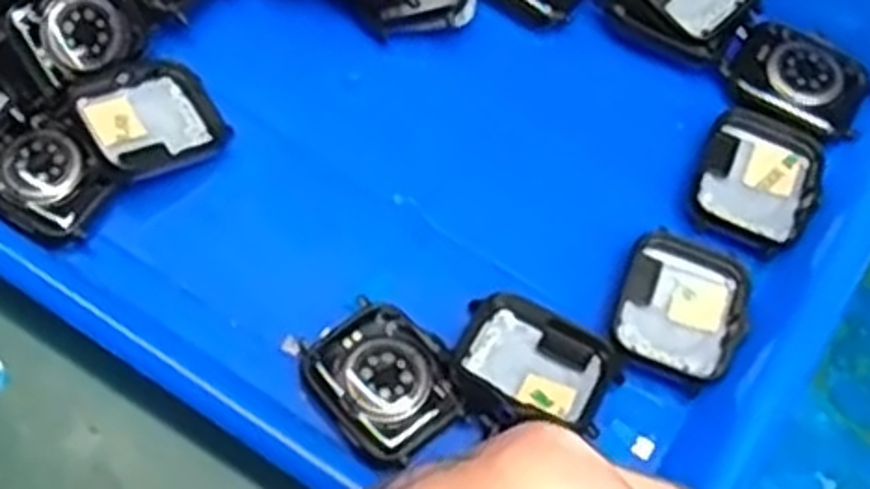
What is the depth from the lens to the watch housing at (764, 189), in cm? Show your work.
Opposite edges: (701, 150), (817, 206)
True size across the line of sight: about 4.1 cm
Size in the image = sqrt((817 - 701)^2 + (206 - 150)^2) = 129 px
Focal length: about 1140 px
Distance = focal length * true size / size in the image = 1140 * 4.1 / 129 = 36.2 cm
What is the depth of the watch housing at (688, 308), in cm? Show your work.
Opposite edges: (618, 286), (745, 332)
True size across the line of sight: about 4.1 cm
Size in the image = sqrt((745 - 618)^2 + (332 - 286)^2) = 135 px
Distance = focal length * true size / size in the image = 1140 * 4.1 / 135 = 34.6 cm
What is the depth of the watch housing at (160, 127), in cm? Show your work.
Opposite edges: (92, 147), (205, 91)
True size across the line of sight: about 4.0 cm
Size in the image = sqrt((205 - 92)^2 + (147 - 91)^2) = 126 px
Distance = focal length * true size / size in the image = 1140 * 4.0 / 126 = 36.2 cm
